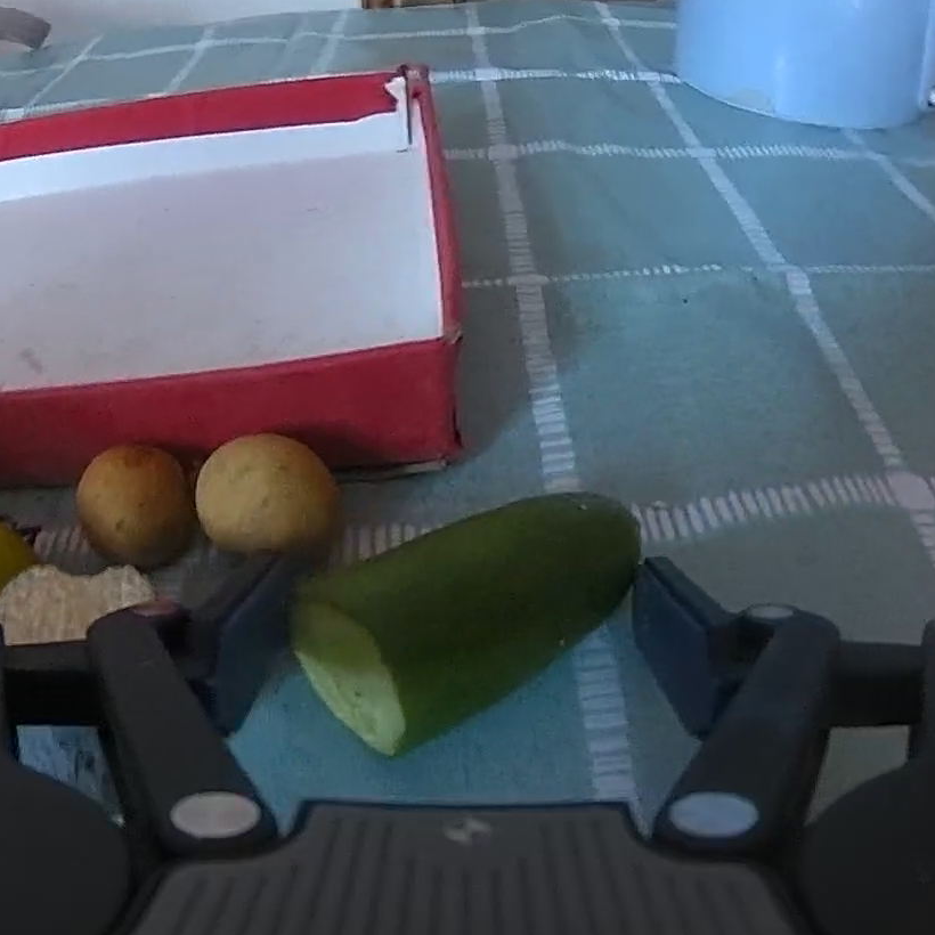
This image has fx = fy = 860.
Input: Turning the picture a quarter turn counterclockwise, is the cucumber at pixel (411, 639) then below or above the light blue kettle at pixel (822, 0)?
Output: below
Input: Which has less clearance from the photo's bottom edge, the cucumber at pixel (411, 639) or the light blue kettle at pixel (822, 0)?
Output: the cucumber
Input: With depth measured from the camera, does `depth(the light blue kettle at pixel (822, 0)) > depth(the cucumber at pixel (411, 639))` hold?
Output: yes
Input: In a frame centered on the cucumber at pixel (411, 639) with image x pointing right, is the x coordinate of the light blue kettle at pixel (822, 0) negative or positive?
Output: positive
